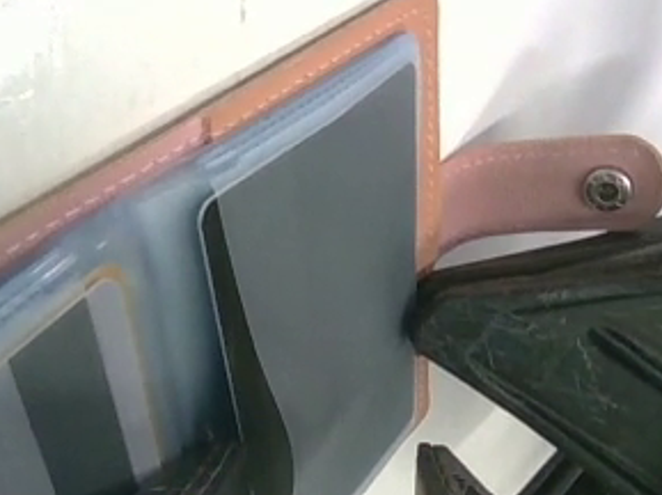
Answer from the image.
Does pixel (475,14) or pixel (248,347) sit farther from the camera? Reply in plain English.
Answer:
Pixel (475,14) is the more distant one.
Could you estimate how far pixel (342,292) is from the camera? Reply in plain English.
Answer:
The camera is 15.9 cm from pixel (342,292).
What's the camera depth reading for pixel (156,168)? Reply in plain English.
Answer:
That's 11.7 cm.
